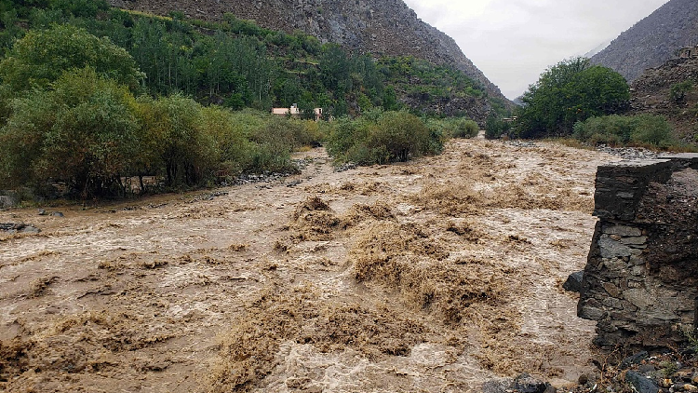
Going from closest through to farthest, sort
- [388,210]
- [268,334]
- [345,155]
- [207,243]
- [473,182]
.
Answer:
[268,334] → [207,243] → [388,210] → [473,182] → [345,155]

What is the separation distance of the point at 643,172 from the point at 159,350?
6.54 metres

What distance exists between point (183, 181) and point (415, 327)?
1373 centimetres

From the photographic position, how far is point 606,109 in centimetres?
3806

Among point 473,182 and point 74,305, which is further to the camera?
point 473,182

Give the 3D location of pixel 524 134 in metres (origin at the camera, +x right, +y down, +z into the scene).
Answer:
(19.65, -6.93, 45.38)

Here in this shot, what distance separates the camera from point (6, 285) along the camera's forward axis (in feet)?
24.6

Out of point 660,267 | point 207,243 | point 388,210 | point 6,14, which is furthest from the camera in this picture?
point 6,14

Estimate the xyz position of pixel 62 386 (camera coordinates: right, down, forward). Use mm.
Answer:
(-3358, 2233, 4754)

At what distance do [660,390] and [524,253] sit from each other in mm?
5628

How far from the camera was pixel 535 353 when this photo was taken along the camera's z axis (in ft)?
18.0

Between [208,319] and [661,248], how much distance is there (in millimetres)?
6206

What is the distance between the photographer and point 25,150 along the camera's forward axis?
12.8 meters

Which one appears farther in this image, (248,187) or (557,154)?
(557,154)

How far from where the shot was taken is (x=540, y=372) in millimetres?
5051

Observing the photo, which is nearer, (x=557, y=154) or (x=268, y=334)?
(x=268, y=334)

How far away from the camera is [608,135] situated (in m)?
30.8

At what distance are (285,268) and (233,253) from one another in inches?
66.8

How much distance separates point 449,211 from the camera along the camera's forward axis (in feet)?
41.8

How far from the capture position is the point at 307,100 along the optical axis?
2205 inches

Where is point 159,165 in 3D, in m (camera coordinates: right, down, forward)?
(-7.55, -1.24, 16.16)

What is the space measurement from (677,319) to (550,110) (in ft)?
137

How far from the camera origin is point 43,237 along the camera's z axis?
10.3m
